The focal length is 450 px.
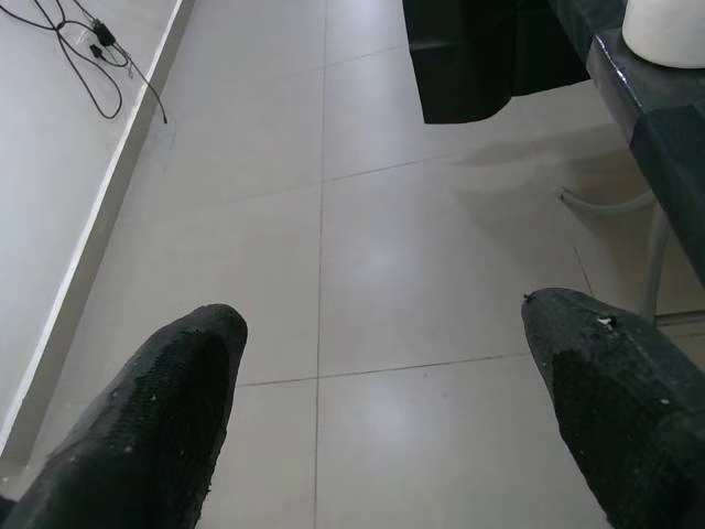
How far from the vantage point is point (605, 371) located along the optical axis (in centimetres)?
6.9

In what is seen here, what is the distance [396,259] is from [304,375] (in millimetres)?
315

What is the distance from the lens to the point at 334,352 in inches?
36.30

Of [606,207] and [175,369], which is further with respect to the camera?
[606,207]

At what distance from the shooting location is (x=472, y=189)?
1.043 m

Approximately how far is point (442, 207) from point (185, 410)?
1.007 meters

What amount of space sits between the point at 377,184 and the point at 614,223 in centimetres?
53.2

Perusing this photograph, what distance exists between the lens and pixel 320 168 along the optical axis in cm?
121.6

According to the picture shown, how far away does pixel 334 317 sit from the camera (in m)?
0.961

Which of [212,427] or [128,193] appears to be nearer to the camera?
[212,427]

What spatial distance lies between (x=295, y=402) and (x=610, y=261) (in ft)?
2.201

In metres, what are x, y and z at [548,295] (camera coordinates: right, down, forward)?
(0.041, 0.007, 0.096)

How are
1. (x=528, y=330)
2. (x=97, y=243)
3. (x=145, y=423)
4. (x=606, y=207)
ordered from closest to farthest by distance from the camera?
(x=145, y=423) → (x=528, y=330) → (x=606, y=207) → (x=97, y=243)

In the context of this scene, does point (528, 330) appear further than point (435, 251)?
No

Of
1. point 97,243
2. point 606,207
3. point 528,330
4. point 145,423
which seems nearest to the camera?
point 145,423

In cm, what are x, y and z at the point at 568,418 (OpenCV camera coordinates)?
(3.7, 2.7, 7.8)

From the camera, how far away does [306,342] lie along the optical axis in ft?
3.112

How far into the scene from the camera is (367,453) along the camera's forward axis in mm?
814

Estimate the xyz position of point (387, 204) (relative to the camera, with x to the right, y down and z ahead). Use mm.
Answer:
(74, -145, 1086)

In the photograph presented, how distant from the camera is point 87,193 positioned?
1285 millimetres

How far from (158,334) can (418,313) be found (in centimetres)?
85.4

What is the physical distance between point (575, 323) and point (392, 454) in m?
0.796

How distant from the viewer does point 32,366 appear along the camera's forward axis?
105.1cm
